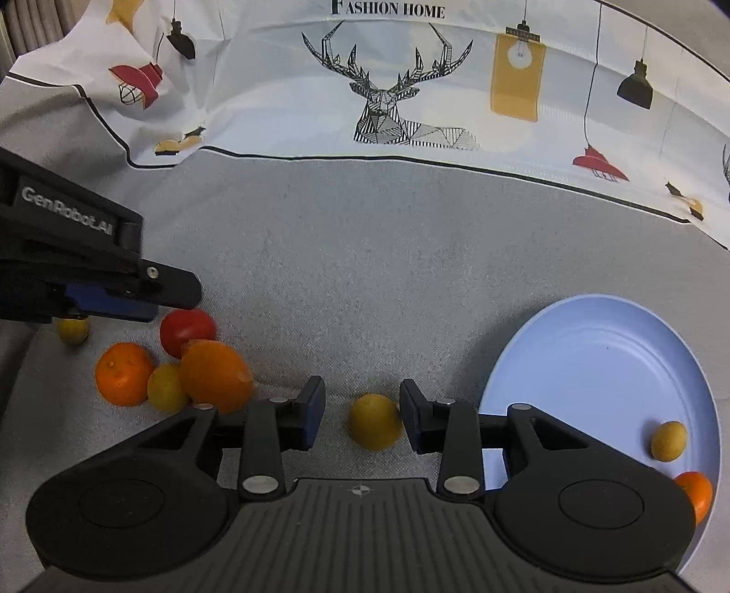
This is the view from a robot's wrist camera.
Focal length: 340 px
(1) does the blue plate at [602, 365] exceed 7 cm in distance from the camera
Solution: yes
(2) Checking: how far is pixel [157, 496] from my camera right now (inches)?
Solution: 1.9 in
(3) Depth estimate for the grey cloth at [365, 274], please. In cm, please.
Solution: 22.0 cm
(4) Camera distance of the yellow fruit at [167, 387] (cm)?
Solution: 15.7 cm
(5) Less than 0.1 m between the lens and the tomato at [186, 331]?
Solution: no
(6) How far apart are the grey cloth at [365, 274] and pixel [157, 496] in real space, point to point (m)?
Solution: 0.185 m
